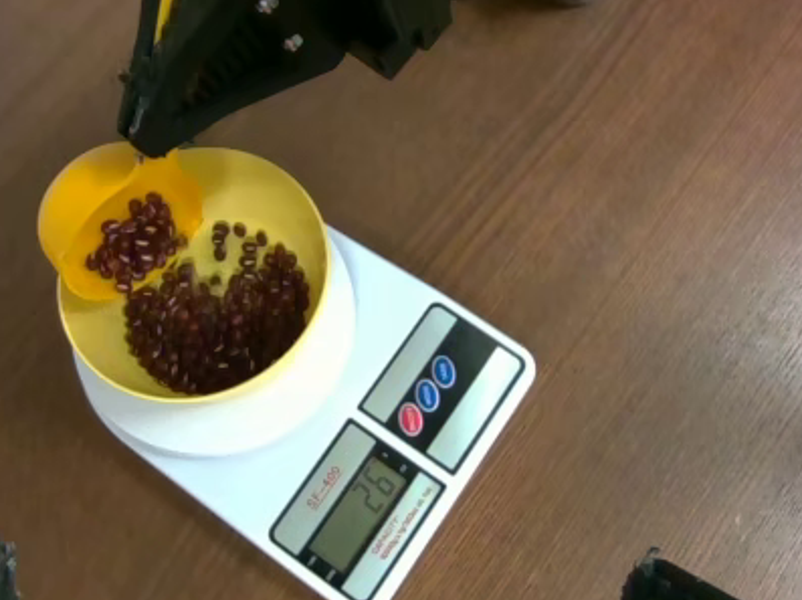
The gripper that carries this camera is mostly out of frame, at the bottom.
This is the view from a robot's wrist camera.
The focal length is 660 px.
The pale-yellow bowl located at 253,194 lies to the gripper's left.
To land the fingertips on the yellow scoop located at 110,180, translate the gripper 8.0 cm to the left, 2.4 cm up and 17.4 cm forward.
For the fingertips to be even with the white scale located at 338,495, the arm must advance 17.7 cm.
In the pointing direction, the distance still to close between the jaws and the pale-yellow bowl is 24.3 cm.
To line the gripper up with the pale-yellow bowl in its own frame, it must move 0.4 cm up.
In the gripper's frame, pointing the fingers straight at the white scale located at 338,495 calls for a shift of 0.5 cm to the right and 12.2 cm down.
